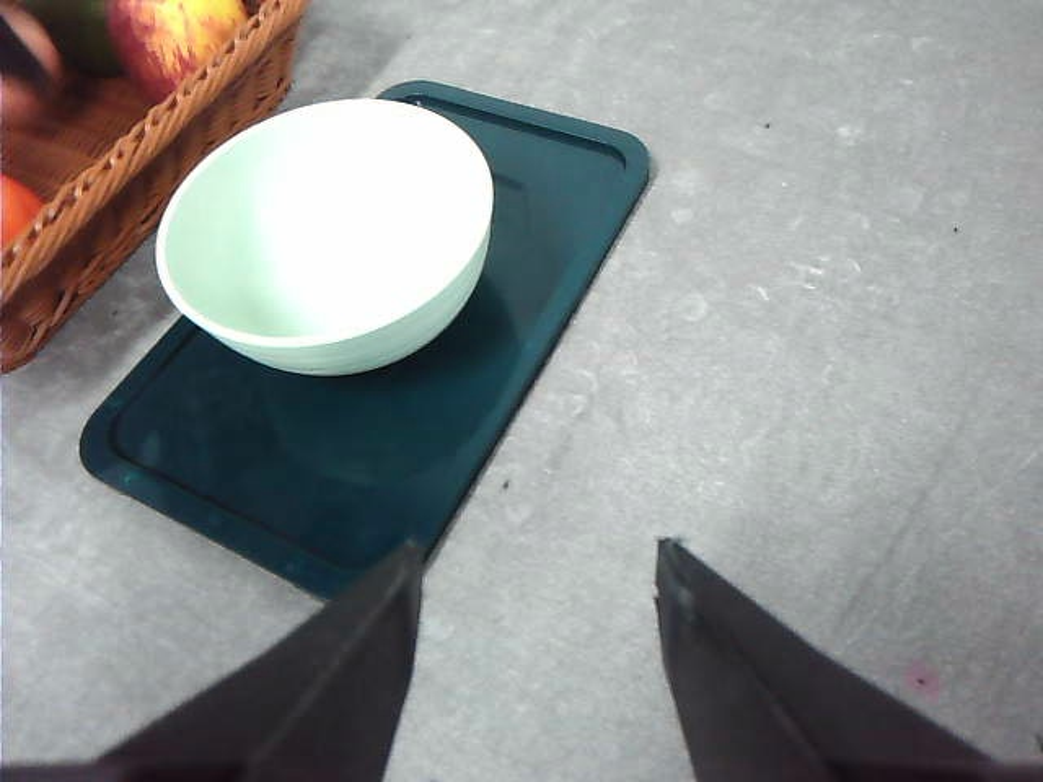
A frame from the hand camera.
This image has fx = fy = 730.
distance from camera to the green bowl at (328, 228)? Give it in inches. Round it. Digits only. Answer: 14
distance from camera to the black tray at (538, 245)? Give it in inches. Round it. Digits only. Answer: 14
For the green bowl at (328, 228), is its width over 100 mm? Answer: Yep.
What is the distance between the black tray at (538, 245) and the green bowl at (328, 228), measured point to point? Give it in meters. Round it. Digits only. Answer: 0.10
